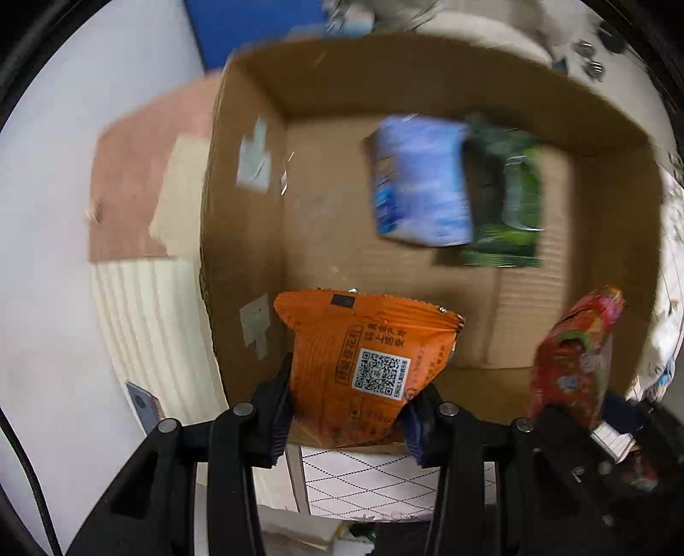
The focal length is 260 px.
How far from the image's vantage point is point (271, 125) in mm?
162

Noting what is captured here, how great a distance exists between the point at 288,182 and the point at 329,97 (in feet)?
0.27

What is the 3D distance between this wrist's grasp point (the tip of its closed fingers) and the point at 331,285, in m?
0.11

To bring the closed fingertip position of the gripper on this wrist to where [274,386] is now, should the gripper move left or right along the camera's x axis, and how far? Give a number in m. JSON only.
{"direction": "left", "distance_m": 0.026}

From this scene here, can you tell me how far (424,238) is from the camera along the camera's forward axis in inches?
6.99

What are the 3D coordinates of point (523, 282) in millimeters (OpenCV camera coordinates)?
(167, -7, 204)

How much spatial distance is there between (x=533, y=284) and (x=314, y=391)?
8.90 inches

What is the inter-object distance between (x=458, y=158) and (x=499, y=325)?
15.7 centimetres

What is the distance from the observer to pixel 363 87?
0.14 meters

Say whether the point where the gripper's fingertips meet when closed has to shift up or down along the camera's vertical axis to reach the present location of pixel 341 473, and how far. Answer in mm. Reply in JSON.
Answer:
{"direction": "down", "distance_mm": 223}

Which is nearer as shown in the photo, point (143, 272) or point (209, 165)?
point (209, 165)

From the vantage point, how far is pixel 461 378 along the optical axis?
21.7 cm

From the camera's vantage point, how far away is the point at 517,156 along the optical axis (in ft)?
0.47

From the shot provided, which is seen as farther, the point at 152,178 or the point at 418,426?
the point at 152,178

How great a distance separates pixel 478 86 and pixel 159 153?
0.33 m

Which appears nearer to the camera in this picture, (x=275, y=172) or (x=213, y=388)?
(x=275, y=172)

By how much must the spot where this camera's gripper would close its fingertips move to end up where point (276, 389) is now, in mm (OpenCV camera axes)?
(-24, 1, -43)

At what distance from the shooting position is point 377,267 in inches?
8.68

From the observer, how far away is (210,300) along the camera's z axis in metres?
0.14

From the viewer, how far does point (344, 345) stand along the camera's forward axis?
0.280 feet

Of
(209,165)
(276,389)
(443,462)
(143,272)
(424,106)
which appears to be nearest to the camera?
(443,462)

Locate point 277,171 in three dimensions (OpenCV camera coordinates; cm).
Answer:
(-5.3, -9.3, 18.7)

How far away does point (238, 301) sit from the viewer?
162 mm

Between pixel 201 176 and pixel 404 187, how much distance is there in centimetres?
20.3

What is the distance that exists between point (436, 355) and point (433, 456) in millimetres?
33

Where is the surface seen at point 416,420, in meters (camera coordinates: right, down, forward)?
(0.022, 0.041, 0.074)

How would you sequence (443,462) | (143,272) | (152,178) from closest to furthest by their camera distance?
(443,462) < (152,178) < (143,272)
